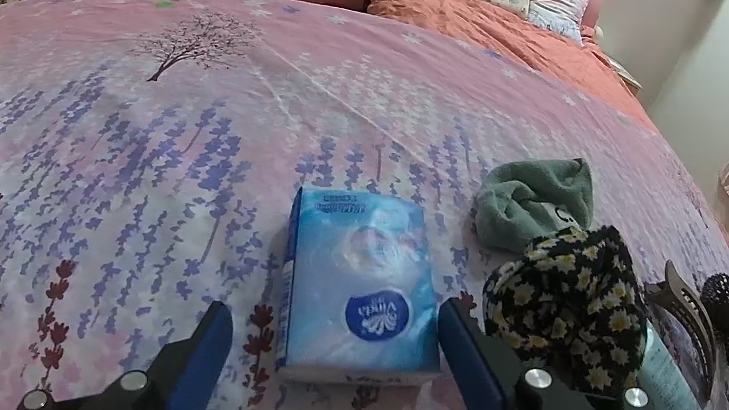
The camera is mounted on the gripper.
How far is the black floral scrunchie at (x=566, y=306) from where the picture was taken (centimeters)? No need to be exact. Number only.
12

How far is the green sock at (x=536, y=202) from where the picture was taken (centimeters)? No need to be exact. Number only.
18

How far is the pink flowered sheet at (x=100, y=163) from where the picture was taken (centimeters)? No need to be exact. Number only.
16

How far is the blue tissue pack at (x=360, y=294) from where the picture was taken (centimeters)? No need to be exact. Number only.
12

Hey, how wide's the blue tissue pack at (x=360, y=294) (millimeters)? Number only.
51

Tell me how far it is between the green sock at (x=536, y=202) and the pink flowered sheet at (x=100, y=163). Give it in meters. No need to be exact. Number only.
0.23

